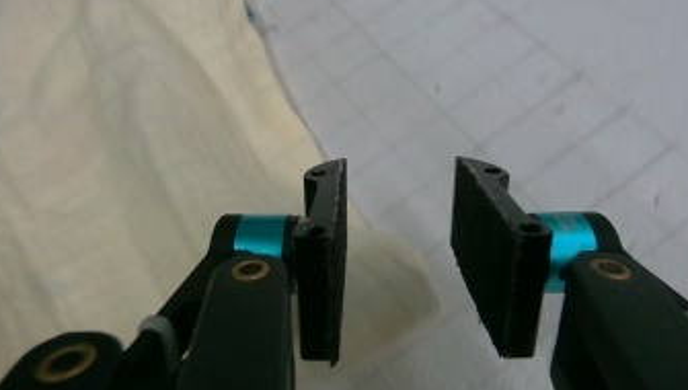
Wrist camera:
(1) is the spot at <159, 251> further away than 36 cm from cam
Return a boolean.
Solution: False
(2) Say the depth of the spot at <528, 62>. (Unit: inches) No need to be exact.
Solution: 6 in, roughly.
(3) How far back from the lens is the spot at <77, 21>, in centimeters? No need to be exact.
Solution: 23 cm.
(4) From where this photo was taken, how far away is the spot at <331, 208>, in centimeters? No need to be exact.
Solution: Somewhere near 8 cm.
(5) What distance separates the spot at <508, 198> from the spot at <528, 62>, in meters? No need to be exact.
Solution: My estimate is 0.10 m.
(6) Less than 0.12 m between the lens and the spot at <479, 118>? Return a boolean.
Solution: False
